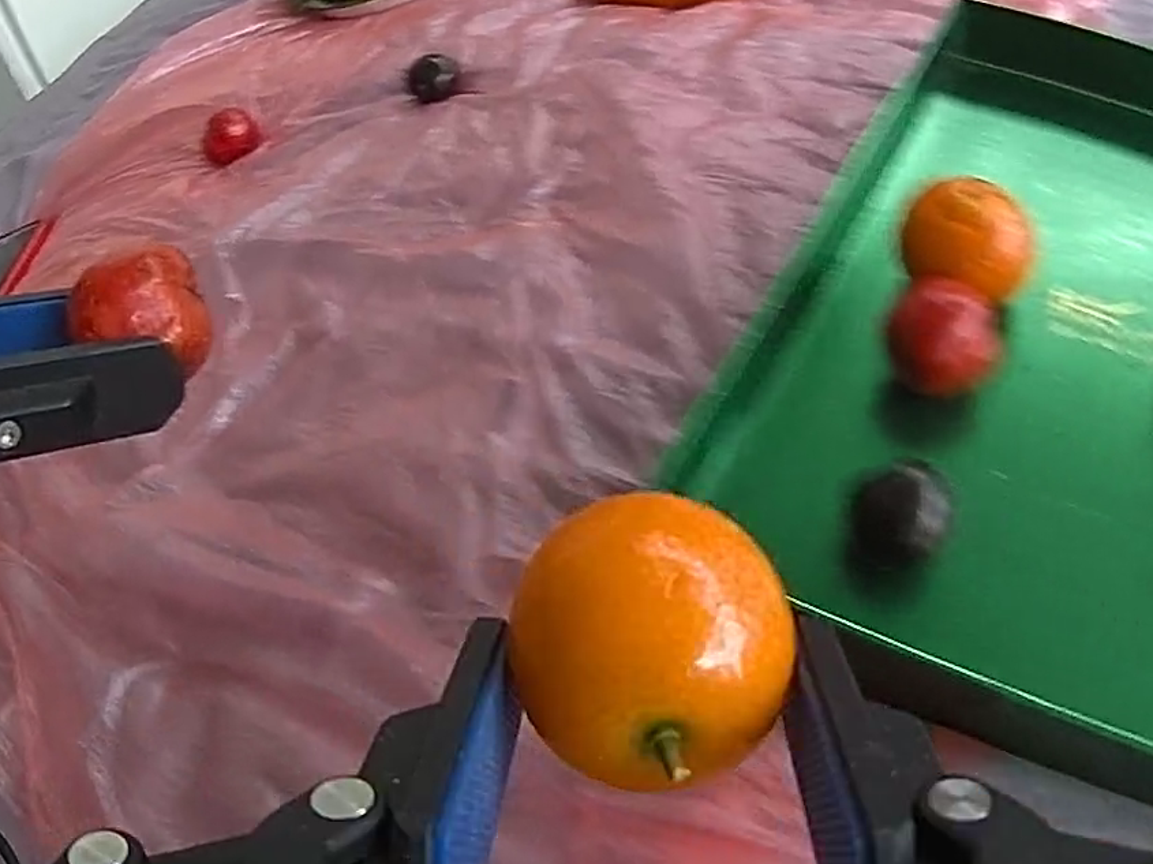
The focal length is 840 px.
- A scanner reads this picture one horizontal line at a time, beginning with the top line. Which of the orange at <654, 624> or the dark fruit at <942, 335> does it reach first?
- the dark fruit
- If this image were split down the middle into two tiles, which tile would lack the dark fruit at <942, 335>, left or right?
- left
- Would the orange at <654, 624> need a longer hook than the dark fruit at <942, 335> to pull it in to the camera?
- no
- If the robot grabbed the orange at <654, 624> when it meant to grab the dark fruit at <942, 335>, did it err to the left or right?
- left
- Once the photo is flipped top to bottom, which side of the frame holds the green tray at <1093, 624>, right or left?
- right
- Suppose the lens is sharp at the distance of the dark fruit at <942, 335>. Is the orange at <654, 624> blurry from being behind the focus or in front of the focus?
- in front of the focus
